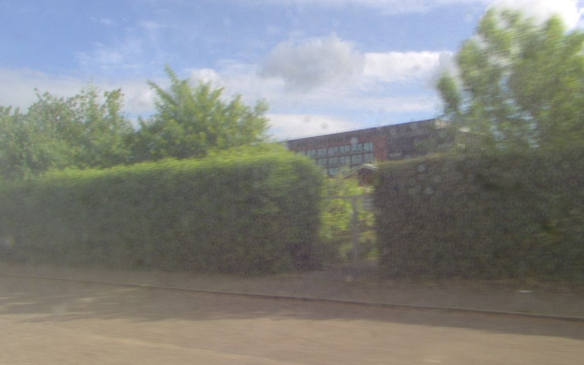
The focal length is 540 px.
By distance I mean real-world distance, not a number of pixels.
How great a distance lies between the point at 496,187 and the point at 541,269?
138cm

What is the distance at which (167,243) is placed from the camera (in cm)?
1208

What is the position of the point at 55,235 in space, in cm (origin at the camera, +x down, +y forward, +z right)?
(144, 1522, -645)

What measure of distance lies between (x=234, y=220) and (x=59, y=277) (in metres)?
4.81

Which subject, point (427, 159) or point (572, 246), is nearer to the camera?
point (572, 246)

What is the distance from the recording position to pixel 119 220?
12982mm

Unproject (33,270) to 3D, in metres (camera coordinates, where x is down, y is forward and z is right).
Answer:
(2.21, 14.24, -6.61)

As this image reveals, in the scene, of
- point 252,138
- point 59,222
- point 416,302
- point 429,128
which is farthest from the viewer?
point 252,138

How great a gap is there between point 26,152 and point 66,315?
2134 centimetres

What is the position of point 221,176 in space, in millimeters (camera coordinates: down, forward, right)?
(-107, 11226, -1429)

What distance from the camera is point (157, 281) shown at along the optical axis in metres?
11.2

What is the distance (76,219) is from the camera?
46.9 ft

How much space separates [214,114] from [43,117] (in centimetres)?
1677

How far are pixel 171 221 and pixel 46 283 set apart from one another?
3.10 meters

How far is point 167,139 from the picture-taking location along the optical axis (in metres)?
17.4

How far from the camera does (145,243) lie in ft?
41.4

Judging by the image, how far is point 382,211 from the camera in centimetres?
942

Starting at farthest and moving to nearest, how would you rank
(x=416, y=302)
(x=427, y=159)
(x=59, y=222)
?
1. (x=59, y=222)
2. (x=427, y=159)
3. (x=416, y=302)

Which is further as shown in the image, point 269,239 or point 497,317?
point 269,239

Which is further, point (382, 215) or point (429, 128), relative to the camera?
point (429, 128)

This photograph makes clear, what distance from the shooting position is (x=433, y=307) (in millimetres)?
7097

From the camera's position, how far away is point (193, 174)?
38.1 ft

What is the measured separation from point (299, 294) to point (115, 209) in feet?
20.4
